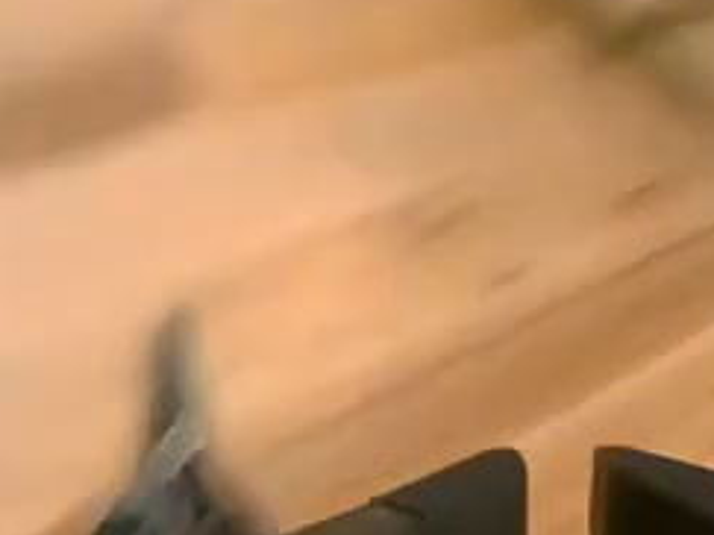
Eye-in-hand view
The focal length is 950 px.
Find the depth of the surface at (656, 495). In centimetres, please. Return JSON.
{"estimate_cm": 8.5}

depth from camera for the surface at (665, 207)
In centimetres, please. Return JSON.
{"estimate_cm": 36.5}

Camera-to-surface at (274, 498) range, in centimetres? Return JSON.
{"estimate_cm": 27.2}

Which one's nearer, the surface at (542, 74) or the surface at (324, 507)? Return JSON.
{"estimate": "surface at (324, 507)"}

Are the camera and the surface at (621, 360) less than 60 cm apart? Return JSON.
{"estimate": true}

